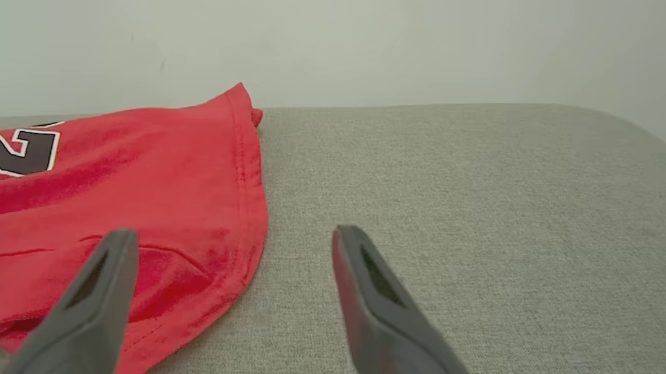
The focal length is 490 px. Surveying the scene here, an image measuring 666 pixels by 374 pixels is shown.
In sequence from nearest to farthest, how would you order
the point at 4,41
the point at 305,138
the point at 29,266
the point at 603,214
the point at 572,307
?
the point at 29,266 < the point at 572,307 < the point at 603,214 < the point at 305,138 < the point at 4,41

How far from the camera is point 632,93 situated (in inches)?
26.93

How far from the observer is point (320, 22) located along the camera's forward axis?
608 millimetres

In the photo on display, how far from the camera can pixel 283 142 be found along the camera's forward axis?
0.39m

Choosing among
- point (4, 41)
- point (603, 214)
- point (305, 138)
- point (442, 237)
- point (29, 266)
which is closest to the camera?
point (29, 266)

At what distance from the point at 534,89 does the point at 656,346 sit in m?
0.48

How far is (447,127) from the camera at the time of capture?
0.44 metres

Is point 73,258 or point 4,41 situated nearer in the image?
point 73,258

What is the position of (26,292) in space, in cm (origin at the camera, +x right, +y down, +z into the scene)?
(-13.4, 4.6, 19.4)

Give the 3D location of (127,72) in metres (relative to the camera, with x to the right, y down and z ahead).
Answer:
(-0.262, -0.148, 0.608)

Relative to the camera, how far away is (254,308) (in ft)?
0.76

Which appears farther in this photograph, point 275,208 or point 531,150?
point 531,150

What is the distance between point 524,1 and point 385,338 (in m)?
0.62

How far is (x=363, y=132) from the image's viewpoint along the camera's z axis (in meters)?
0.42

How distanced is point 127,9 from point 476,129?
424 mm

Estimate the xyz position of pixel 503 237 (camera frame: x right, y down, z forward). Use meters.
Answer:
(0.096, 0.029, 0.296)

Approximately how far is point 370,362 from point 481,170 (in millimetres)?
300

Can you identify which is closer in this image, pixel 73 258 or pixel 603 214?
pixel 73 258

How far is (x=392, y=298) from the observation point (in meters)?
0.09

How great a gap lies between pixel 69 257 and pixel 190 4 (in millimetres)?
451

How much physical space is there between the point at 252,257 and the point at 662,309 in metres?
0.20

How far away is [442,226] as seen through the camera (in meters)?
0.30

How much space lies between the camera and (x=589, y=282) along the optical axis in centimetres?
27.0
